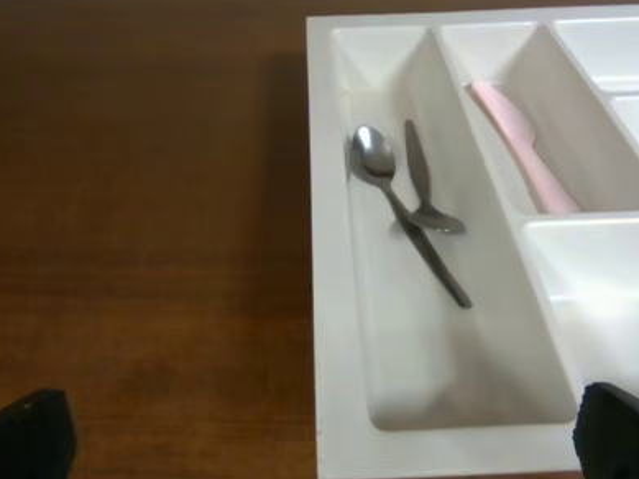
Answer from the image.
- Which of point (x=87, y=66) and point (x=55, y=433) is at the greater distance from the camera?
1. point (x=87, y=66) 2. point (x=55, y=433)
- 1. point (x=87, y=66)
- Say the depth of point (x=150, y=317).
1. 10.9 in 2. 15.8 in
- 1. 10.9 in
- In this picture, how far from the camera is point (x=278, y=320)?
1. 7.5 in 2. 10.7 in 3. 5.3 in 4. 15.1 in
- 2. 10.7 in
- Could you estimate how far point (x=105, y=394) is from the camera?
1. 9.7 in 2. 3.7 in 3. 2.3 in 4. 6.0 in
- 1. 9.7 in
